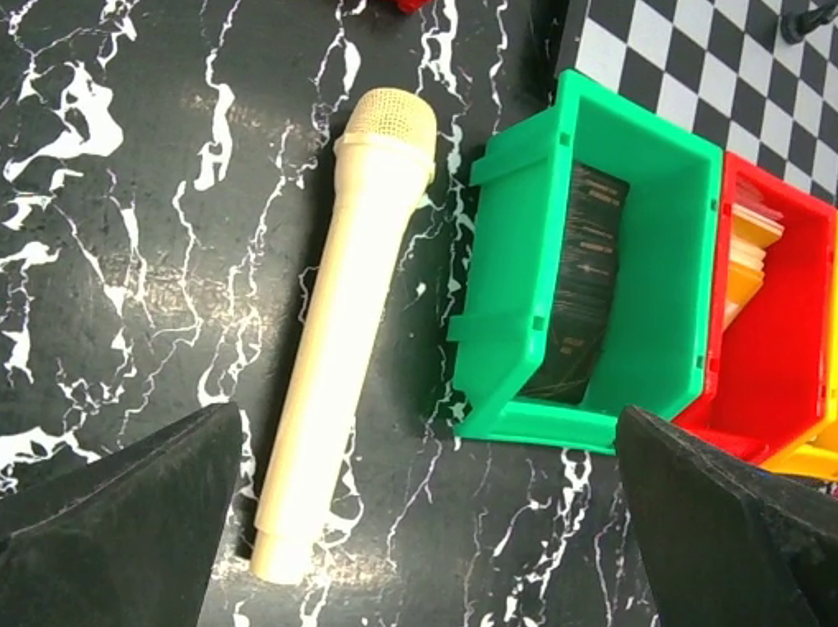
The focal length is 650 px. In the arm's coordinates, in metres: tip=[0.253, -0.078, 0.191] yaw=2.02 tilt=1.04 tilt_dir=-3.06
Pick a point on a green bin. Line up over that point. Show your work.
Green bin: pixel (651, 362)
Spot straight below the gripper: (232, 402)
Offset right in the picture ~ 0.219 m
Offset up in the picture ~ 0.022 m
Picture right, in the arm's axes = (cos(yaw), sin(yaw)) = (cos(2.02), sin(2.02)) = (-0.434, 0.901)
Picture up, in the arm's axes = (-sin(yaw), cos(yaw)) = (-0.901, -0.434)
Move = offset right * picture right + offset up * picture up = 0.219 * (-0.434, 0.901) + 0.022 * (-0.901, -0.434) = (-0.115, 0.188) m
Goal = tip + move = (0.253, -0.078) + (-0.115, 0.188) = (0.138, 0.110) m
Distance to move = sqrt((-0.115)**2 + 0.188**2) = 0.220 m
Lined up to begin with (within 0.02 m)? 0.220 >= 0.02, so no
